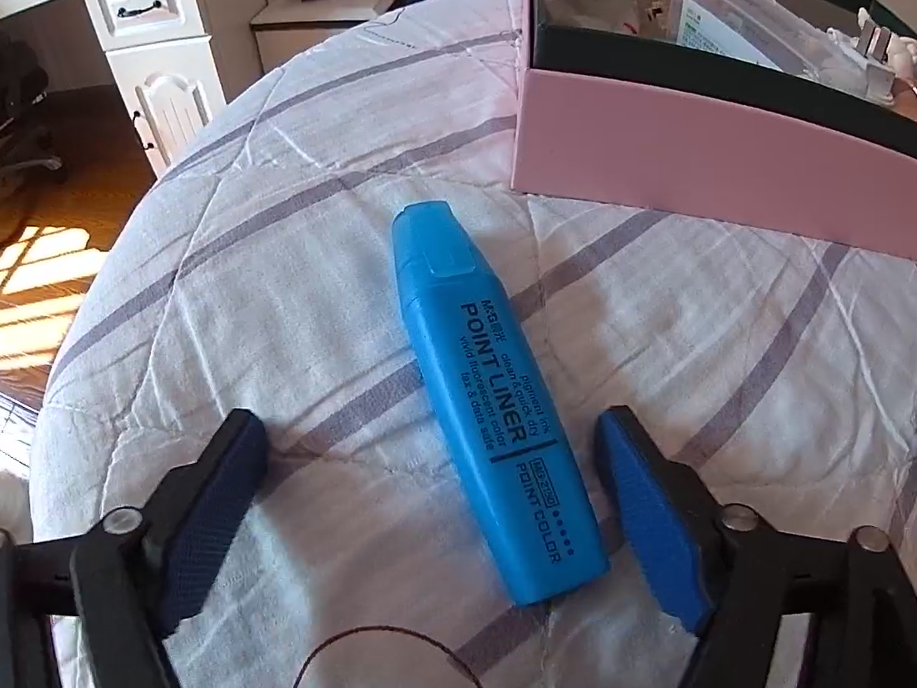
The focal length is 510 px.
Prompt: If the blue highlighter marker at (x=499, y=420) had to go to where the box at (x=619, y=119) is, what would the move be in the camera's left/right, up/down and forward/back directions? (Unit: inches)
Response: right: 1.7 / up: 3.0 / forward: 1.5

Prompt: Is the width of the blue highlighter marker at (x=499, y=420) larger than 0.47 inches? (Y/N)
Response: Y.

